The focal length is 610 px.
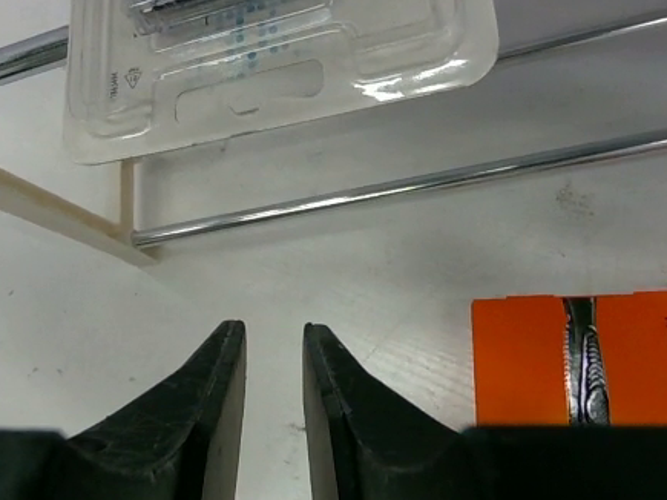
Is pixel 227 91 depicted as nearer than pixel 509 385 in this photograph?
Yes

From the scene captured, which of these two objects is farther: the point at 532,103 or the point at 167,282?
the point at 167,282

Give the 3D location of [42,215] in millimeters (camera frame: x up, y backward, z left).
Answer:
(16, -265, 134)

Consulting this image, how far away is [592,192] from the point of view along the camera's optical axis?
0.299 meters

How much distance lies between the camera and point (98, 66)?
146 mm

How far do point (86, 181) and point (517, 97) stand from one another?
0.265 metres

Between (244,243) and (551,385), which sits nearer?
(551,385)

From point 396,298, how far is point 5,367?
9.83 inches

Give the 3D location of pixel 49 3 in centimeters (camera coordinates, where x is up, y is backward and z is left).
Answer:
(18.5, -43.2, 21.3)

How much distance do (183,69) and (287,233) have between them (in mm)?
199

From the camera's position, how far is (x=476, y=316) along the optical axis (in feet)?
0.904

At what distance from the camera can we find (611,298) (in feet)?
0.861

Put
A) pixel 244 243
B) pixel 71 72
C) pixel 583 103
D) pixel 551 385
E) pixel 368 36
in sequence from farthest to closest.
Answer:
pixel 244 243 > pixel 583 103 > pixel 551 385 > pixel 71 72 > pixel 368 36

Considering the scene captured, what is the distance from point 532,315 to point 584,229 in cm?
5.6

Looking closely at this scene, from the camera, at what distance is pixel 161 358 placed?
1.104 ft

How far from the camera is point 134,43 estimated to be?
0.470ft

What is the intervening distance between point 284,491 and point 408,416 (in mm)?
237

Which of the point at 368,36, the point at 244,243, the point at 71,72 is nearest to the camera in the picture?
the point at 368,36

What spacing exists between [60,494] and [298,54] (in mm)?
112

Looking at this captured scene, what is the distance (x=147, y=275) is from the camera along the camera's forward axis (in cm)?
35.2

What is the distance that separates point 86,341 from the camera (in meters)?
0.352

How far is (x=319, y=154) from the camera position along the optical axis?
0.342m

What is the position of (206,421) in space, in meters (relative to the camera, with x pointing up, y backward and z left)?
(-0.024, -0.083, 0.018)
